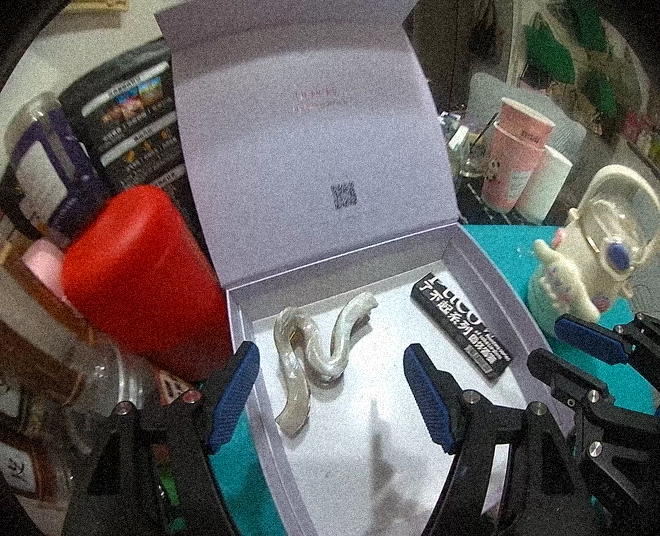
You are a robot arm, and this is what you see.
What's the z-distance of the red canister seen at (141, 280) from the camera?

10.9 cm

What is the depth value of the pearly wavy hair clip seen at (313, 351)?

17.2 cm

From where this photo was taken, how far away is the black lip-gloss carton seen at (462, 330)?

19.1 cm

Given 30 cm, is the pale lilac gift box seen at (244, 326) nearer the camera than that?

yes

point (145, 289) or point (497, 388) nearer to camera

point (145, 289)

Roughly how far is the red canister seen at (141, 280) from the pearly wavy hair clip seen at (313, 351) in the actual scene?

12.1 cm

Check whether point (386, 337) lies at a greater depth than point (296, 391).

yes

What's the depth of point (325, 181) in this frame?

18.0 cm

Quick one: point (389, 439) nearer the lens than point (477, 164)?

yes

